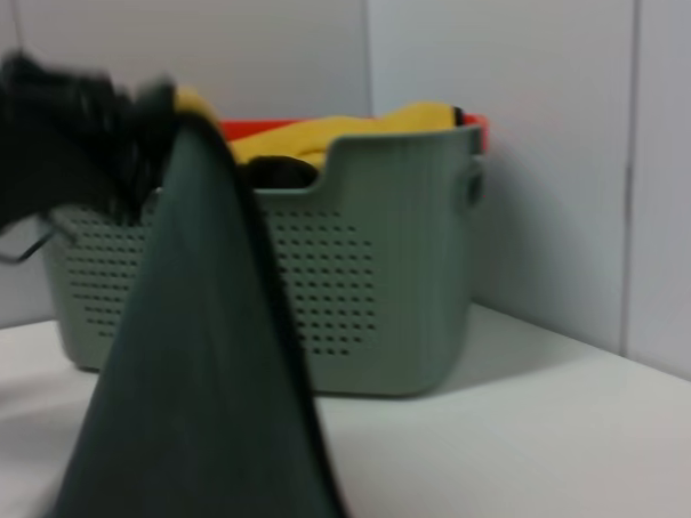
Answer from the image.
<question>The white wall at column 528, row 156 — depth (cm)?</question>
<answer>63.6 cm</answer>
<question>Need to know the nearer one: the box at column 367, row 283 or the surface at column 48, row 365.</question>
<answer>The box at column 367, row 283</answer>
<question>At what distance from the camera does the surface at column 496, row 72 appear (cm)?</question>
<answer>65.5 cm</answer>
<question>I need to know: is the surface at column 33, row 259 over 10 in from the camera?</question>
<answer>Yes</answer>
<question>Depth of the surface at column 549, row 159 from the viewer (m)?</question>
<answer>0.613 m</answer>
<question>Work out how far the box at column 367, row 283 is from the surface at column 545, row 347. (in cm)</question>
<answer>21.2 cm</answer>
